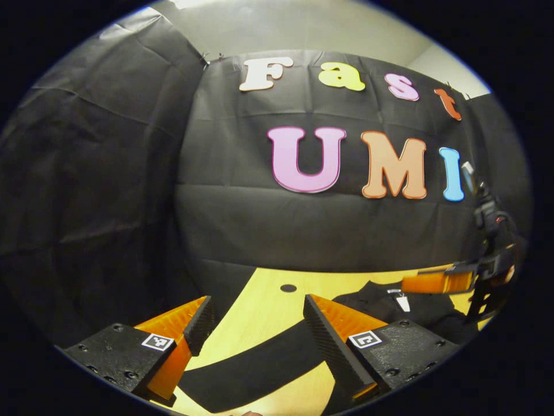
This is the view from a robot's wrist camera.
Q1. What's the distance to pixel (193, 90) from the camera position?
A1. 69.4 cm

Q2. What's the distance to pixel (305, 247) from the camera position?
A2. 69.4 cm

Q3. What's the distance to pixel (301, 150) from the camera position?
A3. 68.6 cm

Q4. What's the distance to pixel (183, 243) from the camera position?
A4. 73.9 cm

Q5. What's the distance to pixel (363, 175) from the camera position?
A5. 64.7 cm

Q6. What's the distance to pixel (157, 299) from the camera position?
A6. 55.2 cm

